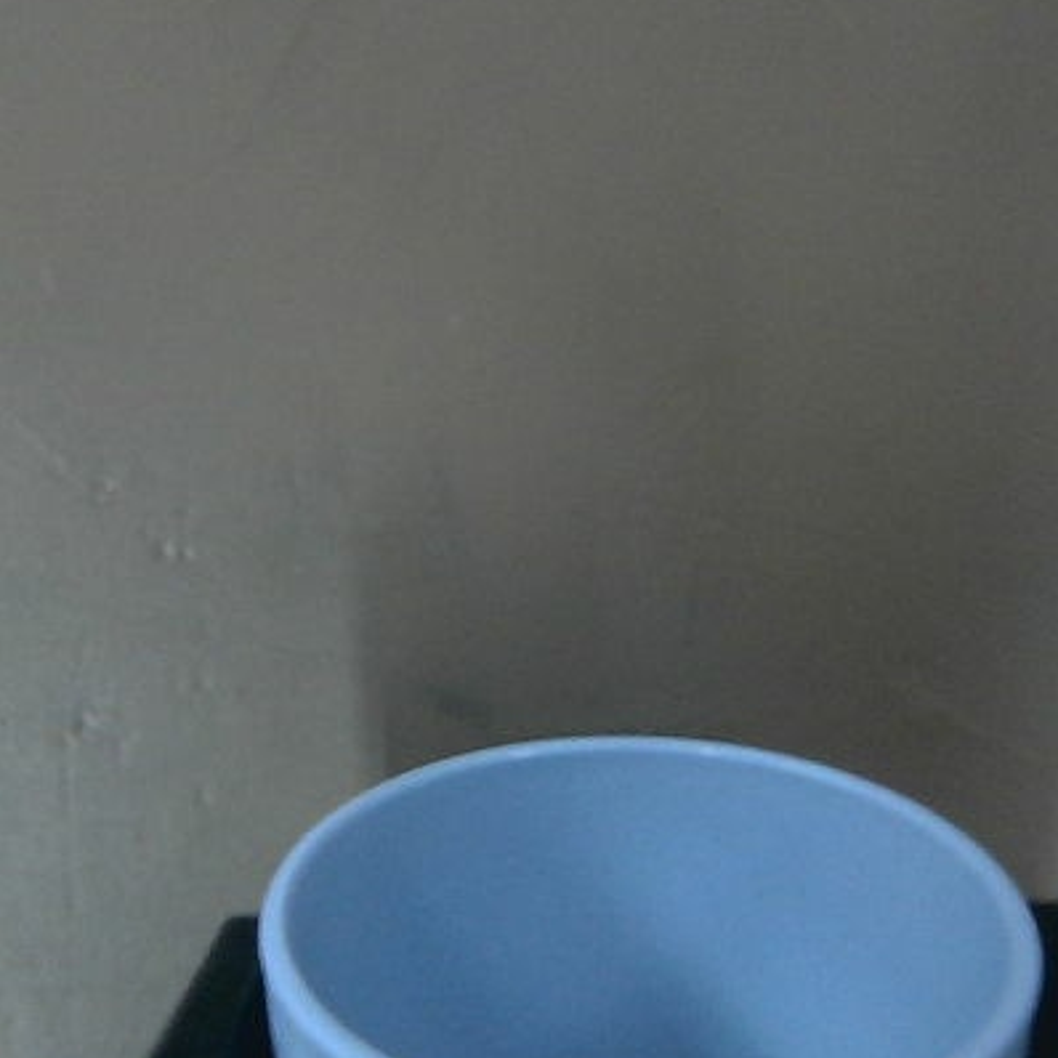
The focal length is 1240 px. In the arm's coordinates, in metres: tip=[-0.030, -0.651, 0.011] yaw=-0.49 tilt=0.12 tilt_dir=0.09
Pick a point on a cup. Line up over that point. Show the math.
Cup: at (607, 929)
Spot straight below the gripper: (647, 940)
Gap right in the picture ≈ -0.005 m
Gap up in the picture ≈ 0.003 m
Picture right, in the arm's axes = (cos(yaw), sin(yaw)) = (cos(-0.49), sin(-0.49)) = (0.882, -0.471)
Picture up, in the arm's axes = (-sin(yaw), cos(yaw)) = (0.471, 0.882)
Move = gap right × picture right + gap up × picture up = -0.005 × (0.882, -0.471) + 0.003 × (0.471, 0.882) = (-0.003, 0.005) m
Goal = tip + move = (-0.030, -0.651) + (-0.003, 0.005) = (-0.033, -0.646) m
Length of the move = √((-0.003)² + 0.005²) = 0.006 m
Lined up before moving (within 0.02 m)? 0.006 < 0.02, so yes
